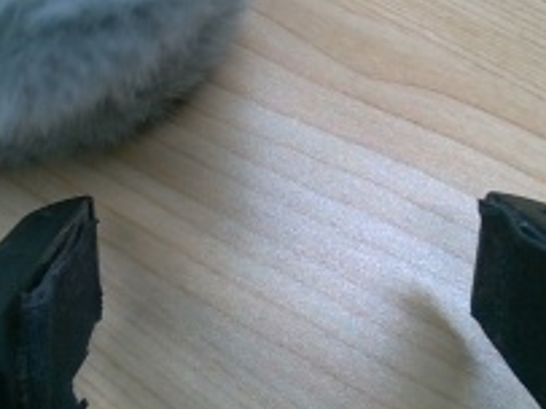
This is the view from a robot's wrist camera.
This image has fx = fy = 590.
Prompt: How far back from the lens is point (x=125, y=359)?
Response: 10.7 centimeters

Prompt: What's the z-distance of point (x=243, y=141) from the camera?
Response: 13.0 centimeters

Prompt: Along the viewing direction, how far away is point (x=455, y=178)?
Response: 13.0 centimeters

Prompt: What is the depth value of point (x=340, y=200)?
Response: 12.5 centimeters

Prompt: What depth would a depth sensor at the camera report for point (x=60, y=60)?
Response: 9.9 centimeters

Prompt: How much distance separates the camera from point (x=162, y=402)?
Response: 10.4 centimeters

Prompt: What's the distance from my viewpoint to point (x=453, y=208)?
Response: 12.7 centimeters

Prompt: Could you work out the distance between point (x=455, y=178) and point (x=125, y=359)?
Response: 7.9 centimeters

